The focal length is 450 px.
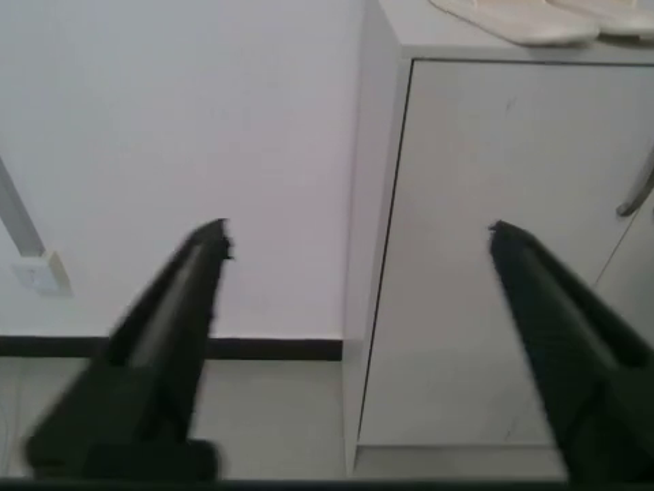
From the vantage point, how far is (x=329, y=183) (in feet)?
1.97

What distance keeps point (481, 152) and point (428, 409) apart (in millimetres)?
369

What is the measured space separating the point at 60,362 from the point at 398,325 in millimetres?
668

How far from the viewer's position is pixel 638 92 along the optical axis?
304mm

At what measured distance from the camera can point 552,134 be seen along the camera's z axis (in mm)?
319

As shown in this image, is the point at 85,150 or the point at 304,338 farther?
the point at 304,338

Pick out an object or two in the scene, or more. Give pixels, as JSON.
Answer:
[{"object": "cream slippers", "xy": [559, 17]}]

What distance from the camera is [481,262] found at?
0.40 metres

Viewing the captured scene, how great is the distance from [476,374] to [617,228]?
0.23m

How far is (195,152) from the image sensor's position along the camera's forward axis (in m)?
0.57

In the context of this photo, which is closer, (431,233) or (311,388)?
(431,233)

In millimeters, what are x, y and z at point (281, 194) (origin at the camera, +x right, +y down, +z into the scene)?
(-63, -70, 612)

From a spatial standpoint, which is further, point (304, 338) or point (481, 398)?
point (304, 338)

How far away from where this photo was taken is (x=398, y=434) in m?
0.61

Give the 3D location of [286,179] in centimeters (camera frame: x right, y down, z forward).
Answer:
(-5.4, -8.9, 59.9)

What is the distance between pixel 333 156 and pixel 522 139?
29.4 cm

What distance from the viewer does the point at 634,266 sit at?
0.41 m

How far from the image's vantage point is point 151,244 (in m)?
0.66
